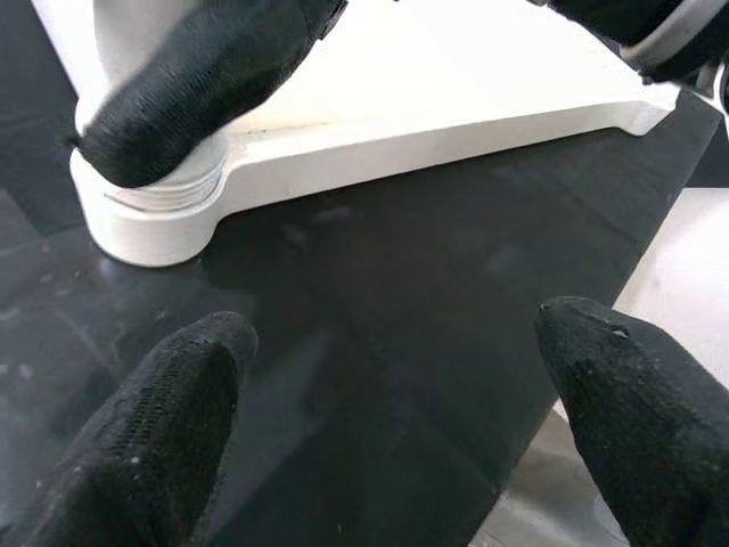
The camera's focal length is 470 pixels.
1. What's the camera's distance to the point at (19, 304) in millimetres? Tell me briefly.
Close to 150 millimeters.
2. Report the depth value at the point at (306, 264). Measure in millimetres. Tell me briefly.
Around 201 millimeters.
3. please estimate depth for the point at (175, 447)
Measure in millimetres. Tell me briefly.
Looks like 67 millimeters.
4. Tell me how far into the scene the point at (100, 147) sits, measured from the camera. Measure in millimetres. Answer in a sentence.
It's 85 millimeters away.
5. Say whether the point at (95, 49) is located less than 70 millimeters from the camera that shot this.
no
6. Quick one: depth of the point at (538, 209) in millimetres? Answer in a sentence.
I'd estimate 296 millimeters.
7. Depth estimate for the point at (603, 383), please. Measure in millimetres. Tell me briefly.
76 millimeters, roughly.
